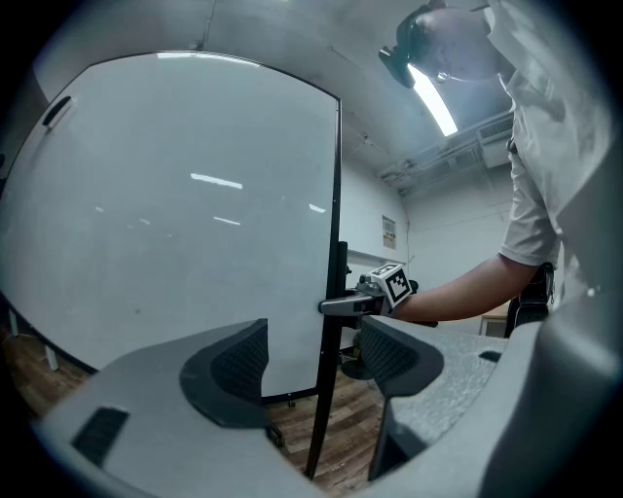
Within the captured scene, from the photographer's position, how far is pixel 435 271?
2.38 meters

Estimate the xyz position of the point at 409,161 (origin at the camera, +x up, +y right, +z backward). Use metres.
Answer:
(1.439, 1.614, -2.016)

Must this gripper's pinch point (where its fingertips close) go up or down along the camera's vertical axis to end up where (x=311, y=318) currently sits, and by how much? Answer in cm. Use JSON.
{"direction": "down", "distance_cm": 7.8}

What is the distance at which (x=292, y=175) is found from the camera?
0.911ft

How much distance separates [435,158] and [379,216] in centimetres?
156.7

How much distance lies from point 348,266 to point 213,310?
204.0cm

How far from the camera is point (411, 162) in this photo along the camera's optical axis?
6.582 ft

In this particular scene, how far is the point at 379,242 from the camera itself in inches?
95.75

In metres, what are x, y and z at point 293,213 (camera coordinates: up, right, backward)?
(0.063, -0.037, -0.270)

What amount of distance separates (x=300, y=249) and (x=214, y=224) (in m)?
0.15

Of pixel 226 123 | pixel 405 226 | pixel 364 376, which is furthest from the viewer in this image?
pixel 405 226

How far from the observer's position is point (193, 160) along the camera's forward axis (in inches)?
7.45

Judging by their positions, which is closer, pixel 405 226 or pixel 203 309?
pixel 203 309

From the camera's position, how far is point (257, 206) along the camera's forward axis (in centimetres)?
23.9

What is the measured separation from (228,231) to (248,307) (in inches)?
4.83

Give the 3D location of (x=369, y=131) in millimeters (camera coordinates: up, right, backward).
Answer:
(1937, 938, -2005)

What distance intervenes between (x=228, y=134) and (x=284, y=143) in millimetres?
118

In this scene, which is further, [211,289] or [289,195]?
[289,195]

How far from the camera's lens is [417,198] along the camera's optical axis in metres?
2.93

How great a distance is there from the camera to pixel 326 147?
0.33 metres

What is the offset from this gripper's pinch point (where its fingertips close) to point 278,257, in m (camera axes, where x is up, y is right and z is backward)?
(0.037, -0.066, -0.133)

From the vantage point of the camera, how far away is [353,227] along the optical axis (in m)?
2.15

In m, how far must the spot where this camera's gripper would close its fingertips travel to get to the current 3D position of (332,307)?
0.16

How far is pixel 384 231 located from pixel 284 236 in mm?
2703

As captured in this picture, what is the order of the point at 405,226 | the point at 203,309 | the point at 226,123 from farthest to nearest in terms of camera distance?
the point at 405,226 > the point at 226,123 > the point at 203,309

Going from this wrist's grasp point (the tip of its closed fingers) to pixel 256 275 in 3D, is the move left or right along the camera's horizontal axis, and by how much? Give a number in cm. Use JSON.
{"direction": "left", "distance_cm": 9.7}

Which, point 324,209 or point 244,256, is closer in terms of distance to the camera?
point 244,256
